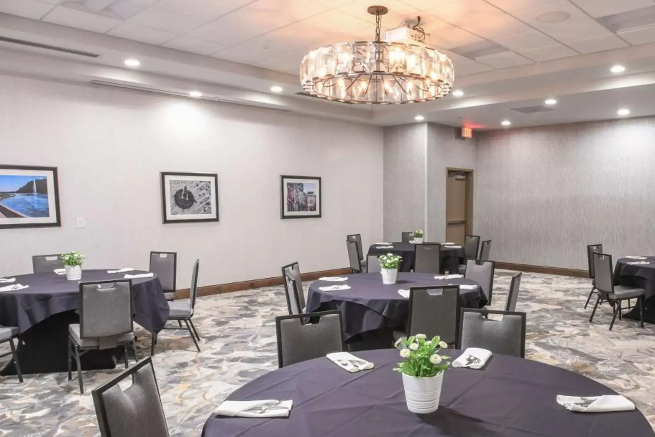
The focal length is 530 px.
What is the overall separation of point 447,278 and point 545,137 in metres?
7.01

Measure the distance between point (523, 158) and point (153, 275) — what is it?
28.3 ft

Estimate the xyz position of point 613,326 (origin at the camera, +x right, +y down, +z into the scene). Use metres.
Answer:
(3.69, 1.38, 6.34)

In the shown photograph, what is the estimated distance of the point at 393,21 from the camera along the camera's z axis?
18.7 feet

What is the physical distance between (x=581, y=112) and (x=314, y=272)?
5.86m

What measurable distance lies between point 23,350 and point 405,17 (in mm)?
4901

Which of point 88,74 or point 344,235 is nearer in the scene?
point 88,74

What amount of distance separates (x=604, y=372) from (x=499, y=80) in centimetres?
454

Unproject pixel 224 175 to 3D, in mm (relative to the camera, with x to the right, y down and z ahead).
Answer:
(-1681, -693, 9427)

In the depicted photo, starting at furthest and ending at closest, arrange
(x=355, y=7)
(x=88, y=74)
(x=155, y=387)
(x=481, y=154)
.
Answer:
1. (x=481, y=154)
2. (x=88, y=74)
3. (x=355, y=7)
4. (x=155, y=387)

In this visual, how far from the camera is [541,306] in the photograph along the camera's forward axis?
764 centimetres

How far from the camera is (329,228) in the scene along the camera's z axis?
428 inches

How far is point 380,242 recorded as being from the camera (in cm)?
1120

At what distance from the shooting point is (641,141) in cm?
964

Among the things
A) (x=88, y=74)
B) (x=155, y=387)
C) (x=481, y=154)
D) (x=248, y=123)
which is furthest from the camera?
(x=481, y=154)

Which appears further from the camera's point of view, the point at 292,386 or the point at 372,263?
the point at 372,263

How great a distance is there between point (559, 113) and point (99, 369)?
8342 mm

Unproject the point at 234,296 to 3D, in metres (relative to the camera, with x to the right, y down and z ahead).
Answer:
(-1.49, 1.32, 9.01)

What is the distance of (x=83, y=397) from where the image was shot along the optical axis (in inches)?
182

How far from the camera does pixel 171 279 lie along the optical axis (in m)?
6.87

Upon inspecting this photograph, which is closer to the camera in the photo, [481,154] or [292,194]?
[292,194]

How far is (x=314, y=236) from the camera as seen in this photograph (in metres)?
10.6

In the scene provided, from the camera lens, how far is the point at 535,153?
11.3 m
